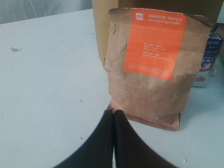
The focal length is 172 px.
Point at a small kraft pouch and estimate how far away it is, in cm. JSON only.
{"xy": [150, 70], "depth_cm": 22.5}
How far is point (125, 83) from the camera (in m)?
0.243
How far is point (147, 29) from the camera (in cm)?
21.3
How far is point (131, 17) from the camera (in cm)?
21.4
